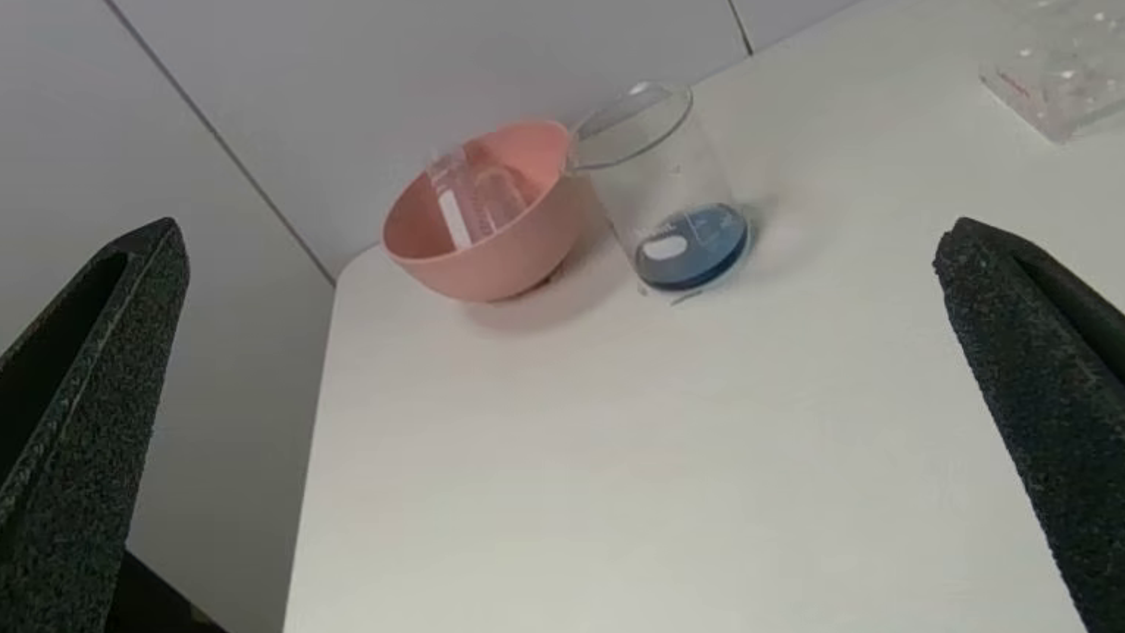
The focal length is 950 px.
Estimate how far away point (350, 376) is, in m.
0.689
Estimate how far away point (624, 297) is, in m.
0.596
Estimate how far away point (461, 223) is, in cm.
70.5
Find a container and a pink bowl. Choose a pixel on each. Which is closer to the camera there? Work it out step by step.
Container: pixel (644, 157), depth ≈ 52.2 cm
Pink bowl: pixel (500, 268), depth ≈ 61.1 cm
Comparison: 52.2 < 61.1
Closer: container
